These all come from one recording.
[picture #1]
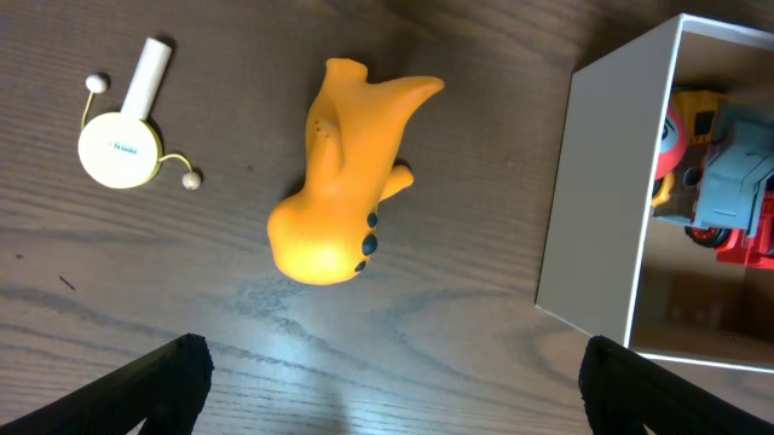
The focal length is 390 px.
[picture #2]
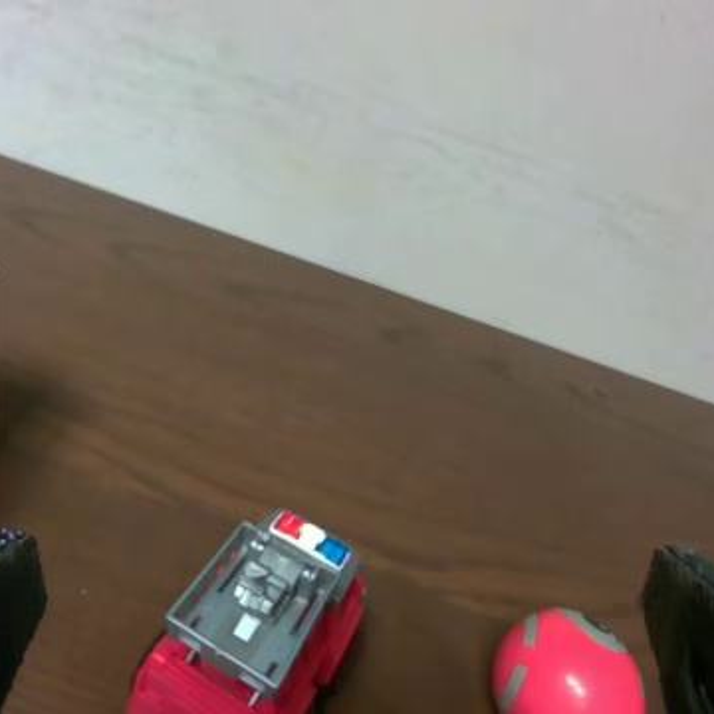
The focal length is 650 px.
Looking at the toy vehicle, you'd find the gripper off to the right in this shot.
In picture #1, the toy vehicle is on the right.
